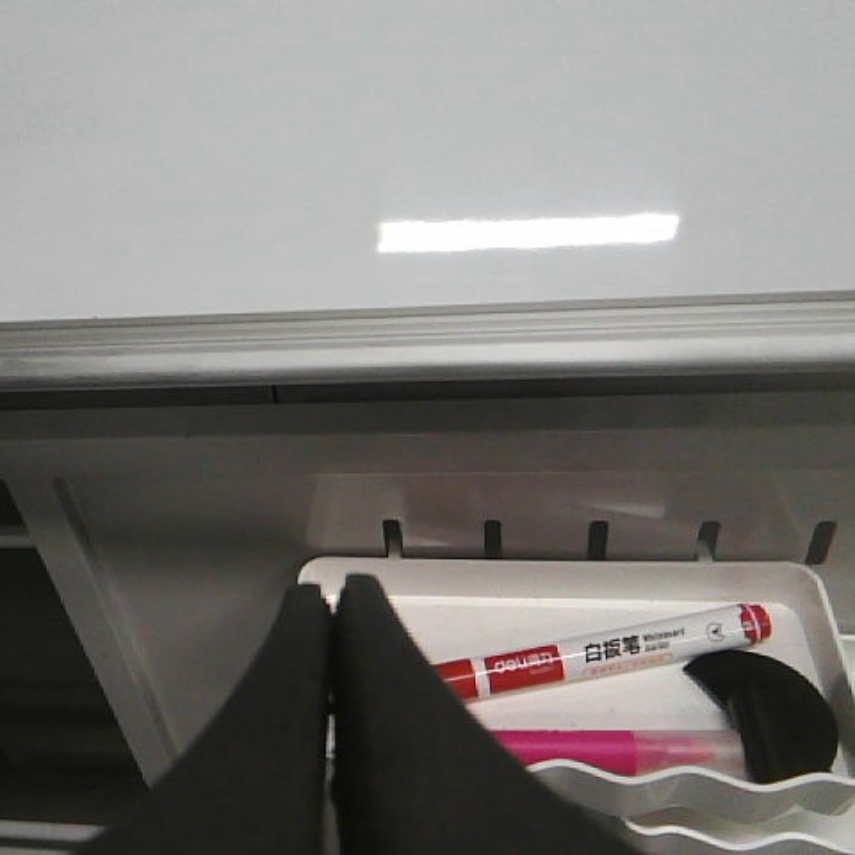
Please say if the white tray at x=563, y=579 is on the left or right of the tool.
Easy: right.

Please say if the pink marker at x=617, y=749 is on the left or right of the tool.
Easy: right.

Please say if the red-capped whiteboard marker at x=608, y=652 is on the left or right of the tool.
Easy: right.

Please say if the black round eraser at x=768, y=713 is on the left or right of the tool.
Easy: right.

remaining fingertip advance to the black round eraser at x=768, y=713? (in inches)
Approx. 5.8 inches.

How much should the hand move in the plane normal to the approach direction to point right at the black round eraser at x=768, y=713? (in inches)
It's 5.9 inches right and 5.3 inches down.

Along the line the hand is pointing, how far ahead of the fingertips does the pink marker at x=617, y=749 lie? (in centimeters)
14.2 centimeters along the approach axis.

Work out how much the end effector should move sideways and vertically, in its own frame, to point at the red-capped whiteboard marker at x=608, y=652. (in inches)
It's 4.1 inches right and 5.2 inches down.

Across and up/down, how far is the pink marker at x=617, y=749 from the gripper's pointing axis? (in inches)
It's 3.8 inches right and 5.7 inches down in the gripper's frame.

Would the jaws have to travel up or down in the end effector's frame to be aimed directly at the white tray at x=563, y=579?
In the gripper's frame, pointing straight at the white tray at x=563, y=579 requires the gripper to move down.

